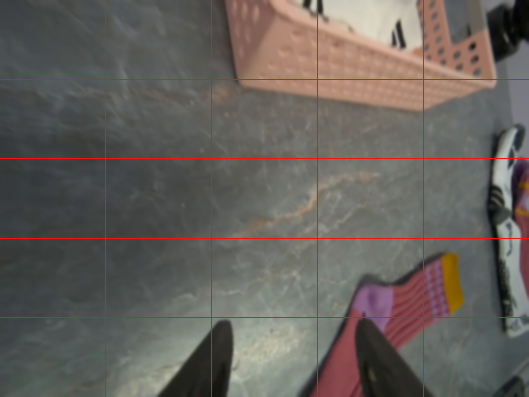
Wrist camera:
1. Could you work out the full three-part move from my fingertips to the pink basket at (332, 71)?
3.3 centimeters right, 9.2 centimeters up, 14.2 centimeters forward
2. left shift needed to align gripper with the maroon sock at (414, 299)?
nope
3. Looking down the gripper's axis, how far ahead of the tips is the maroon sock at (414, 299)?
13.1 centimeters
